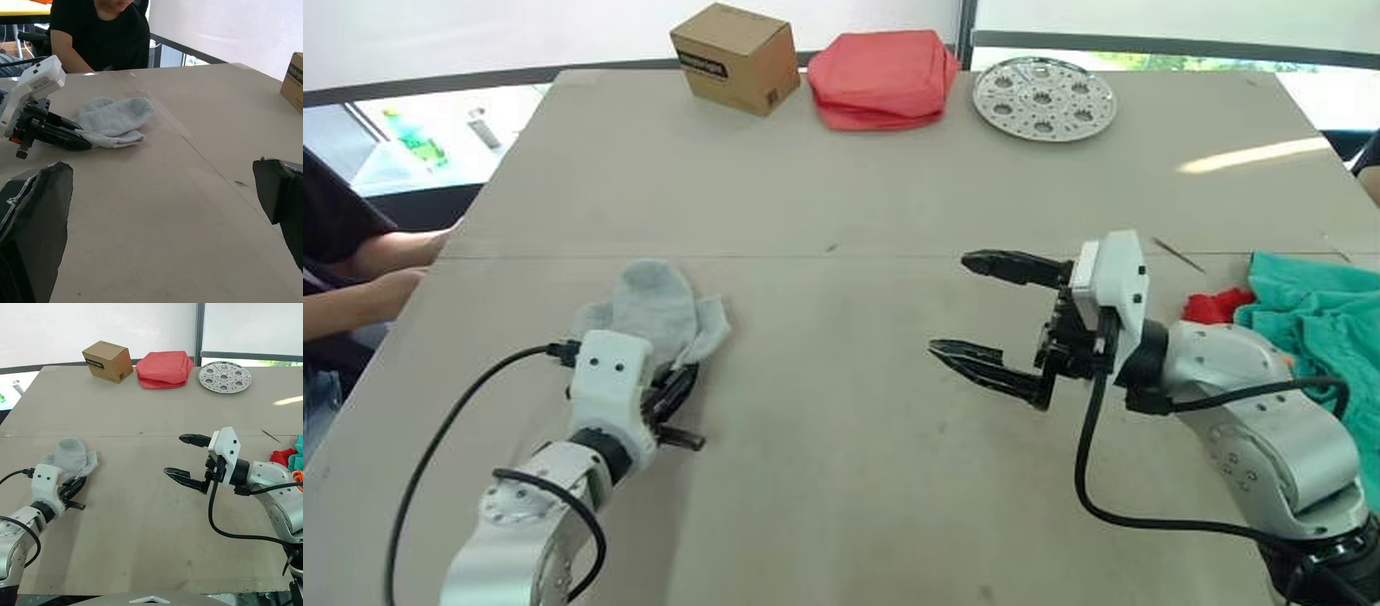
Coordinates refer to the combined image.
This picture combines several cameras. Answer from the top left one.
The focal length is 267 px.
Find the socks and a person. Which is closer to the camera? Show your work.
Socks: at (113, 119), depth ≈ 42.5 cm
Person: at (102, 23), depth ≈ 85.0 cm
Compare the depths: 42.5 < 85.0
Closer to the camera: socks
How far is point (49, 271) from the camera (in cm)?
7.3
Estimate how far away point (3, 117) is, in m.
0.293
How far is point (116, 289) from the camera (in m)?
0.203
